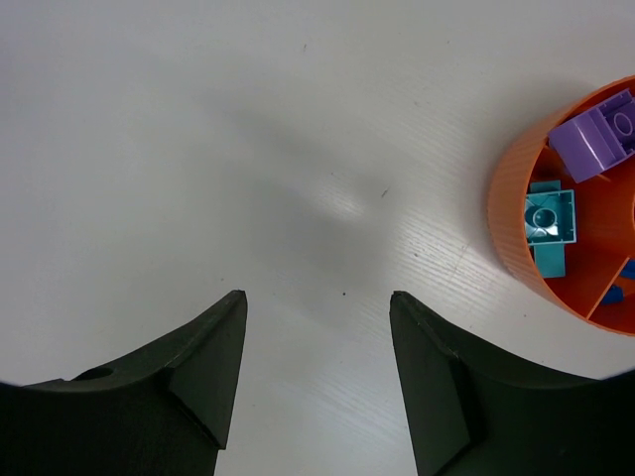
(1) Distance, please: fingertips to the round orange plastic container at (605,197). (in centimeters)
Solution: Around 17.6 cm.
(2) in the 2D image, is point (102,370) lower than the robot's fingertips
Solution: Yes.
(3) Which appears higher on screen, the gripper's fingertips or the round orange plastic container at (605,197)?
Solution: The round orange plastic container at (605,197).
